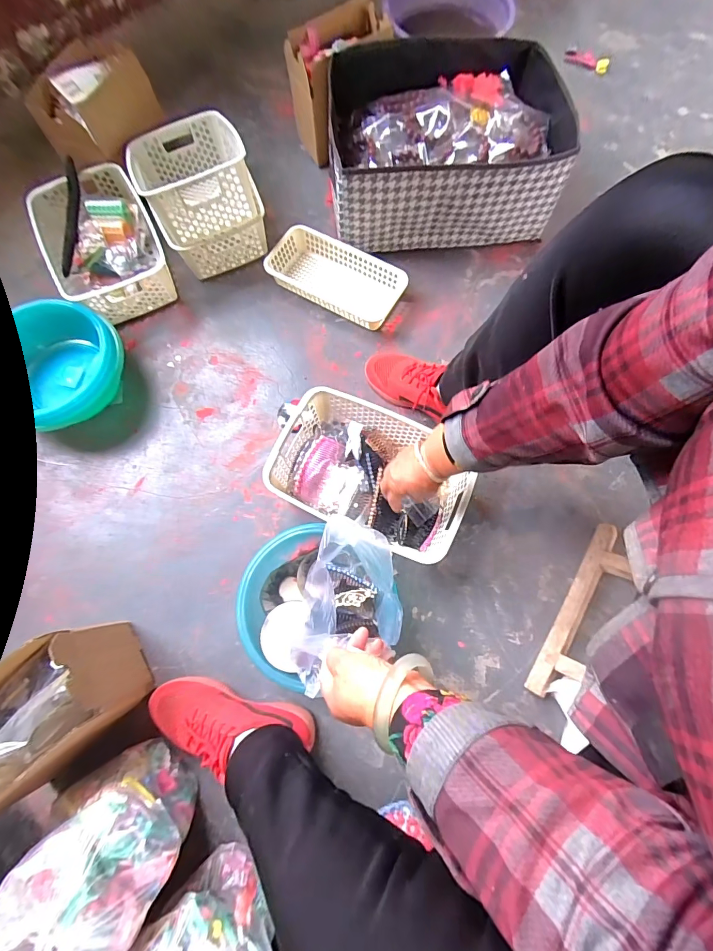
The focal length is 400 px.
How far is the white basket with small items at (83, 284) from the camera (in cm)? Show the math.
Edge pixels: (61, 176), (124, 323)
Real size ≈ 31.7 cm
Size in pixels = √((124 − 61)² + (323 − 176)²) = 160 px
Depth = focal length × real size ÷ size in pixels = 400 × 31.7 ÷ 160 = 79.2 cm
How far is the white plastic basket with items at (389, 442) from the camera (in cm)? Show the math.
Edge pixels: (278, 433), (464, 516)
Real size ≈ 33.0 cm
Size in pixels = √((464 − 278)² + (516 − 433)²) = 204 px
Depth = focal length × real size ÷ size in pixels = 400 × 33.0 ÷ 204 = 64.7 cm
